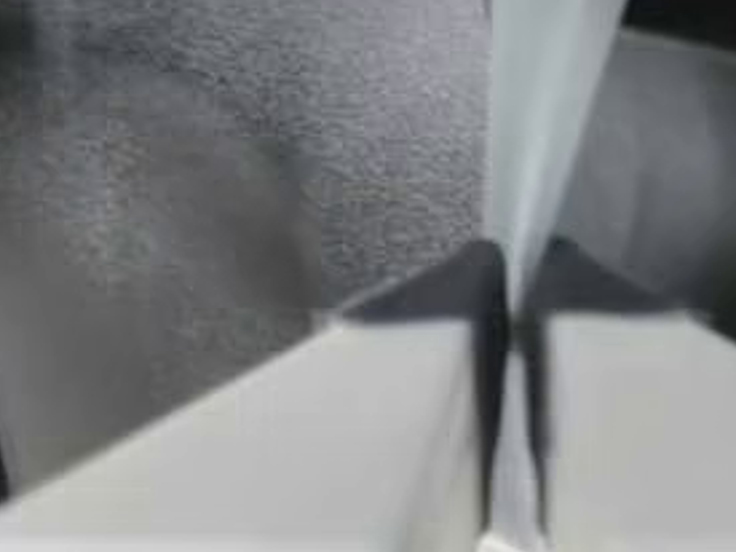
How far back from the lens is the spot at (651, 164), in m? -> Its depth is about 0.163 metres.
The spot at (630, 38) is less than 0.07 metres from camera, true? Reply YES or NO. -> NO.
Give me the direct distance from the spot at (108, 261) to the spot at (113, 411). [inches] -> Estimated: 1.7 inches.
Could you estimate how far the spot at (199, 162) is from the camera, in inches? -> Approximately 12.7 inches.
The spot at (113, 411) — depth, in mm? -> The camera is 394 millimetres from the spot at (113, 411).
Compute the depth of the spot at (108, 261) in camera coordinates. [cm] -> Roughly 36.8 centimetres from the viewpoint.
